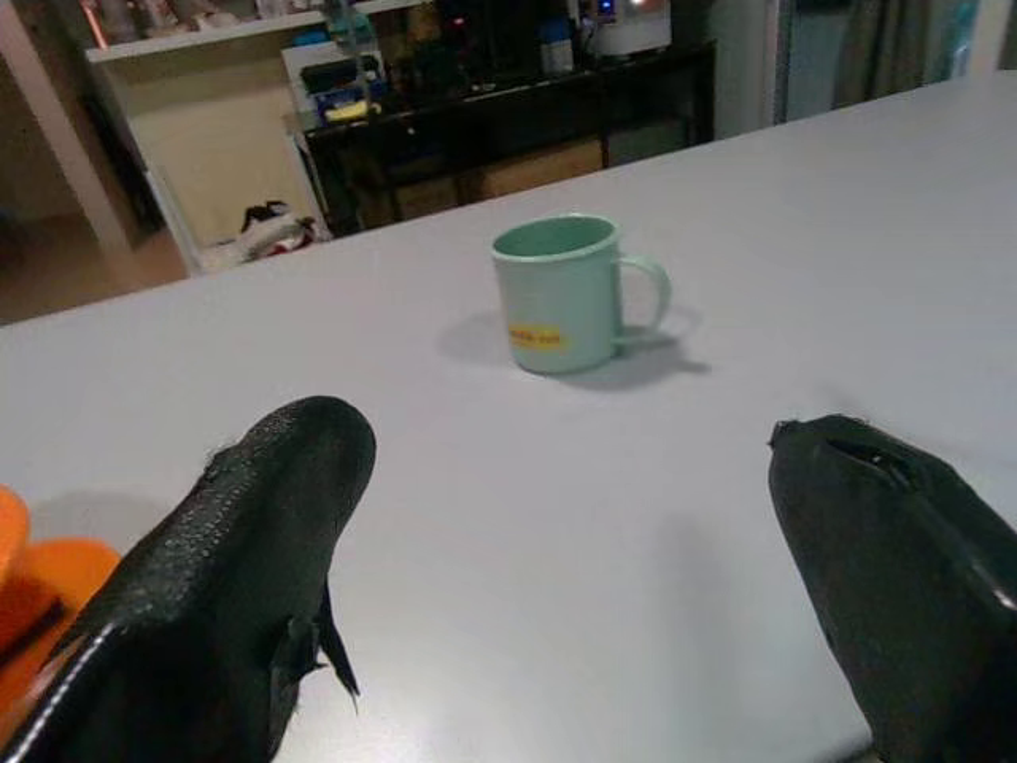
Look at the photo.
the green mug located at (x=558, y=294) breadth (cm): 9.3
